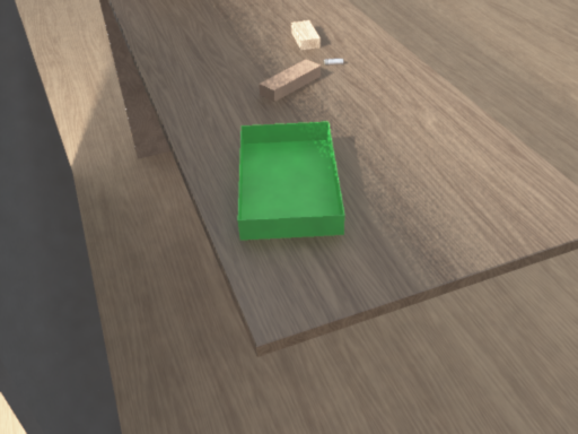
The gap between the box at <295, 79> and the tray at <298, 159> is 17.5 centimeters.
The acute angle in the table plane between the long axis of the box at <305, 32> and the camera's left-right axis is 78°.
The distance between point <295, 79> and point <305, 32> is 27.8 centimeters.
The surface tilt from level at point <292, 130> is 90°.
